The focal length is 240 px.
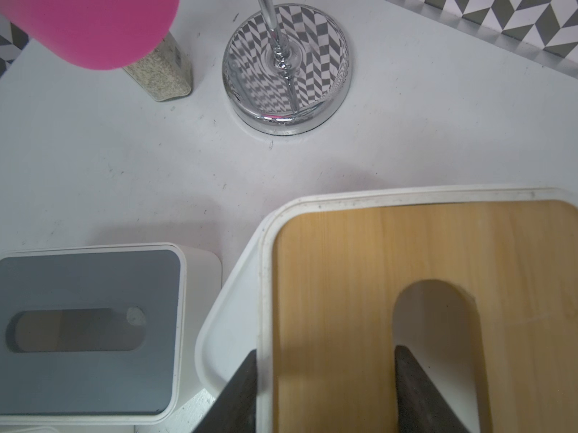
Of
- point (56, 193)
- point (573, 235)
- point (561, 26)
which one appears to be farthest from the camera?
point (56, 193)

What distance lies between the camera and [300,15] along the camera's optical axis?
30.0cm

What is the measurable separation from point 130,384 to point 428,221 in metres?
0.239

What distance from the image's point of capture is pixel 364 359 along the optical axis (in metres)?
0.079

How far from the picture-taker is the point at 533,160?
0.238m

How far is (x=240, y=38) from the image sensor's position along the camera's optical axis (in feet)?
0.989

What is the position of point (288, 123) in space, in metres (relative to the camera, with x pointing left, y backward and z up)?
(-0.002, -0.271, 0.095)

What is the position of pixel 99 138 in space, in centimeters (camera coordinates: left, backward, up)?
(23.9, -33.0, 9.2)

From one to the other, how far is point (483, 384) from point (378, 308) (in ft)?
0.131

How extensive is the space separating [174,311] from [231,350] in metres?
0.067

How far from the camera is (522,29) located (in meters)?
0.247

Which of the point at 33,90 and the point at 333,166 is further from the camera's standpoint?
the point at 33,90

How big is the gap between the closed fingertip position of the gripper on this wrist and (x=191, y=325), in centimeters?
15.2

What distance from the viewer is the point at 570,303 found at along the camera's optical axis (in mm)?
72

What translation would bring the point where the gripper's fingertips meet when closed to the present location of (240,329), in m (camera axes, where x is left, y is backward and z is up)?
(0.045, -0.075, -0.019)

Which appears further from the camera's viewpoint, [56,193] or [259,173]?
[56,193]

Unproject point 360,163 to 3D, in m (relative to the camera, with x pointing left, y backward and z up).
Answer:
(-0.081, -0.264, 0.054)

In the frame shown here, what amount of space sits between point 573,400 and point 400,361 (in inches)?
2.13

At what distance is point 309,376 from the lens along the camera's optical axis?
8.0 cm

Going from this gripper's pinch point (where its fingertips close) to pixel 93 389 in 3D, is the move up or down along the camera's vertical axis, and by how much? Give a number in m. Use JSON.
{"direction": "down", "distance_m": 0.073}

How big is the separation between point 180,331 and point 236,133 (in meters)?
0.203

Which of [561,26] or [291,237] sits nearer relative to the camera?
[291,237]

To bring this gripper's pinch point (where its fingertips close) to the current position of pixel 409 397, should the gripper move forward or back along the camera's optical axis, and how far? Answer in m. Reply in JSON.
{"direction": "back", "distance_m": 0.028}

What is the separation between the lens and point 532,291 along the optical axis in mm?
75

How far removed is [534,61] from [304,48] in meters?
0.265

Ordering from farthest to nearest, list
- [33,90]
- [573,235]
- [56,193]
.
[33,90] > [56,193] > [573,235]

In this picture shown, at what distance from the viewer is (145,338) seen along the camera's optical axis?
20.3 centimetres
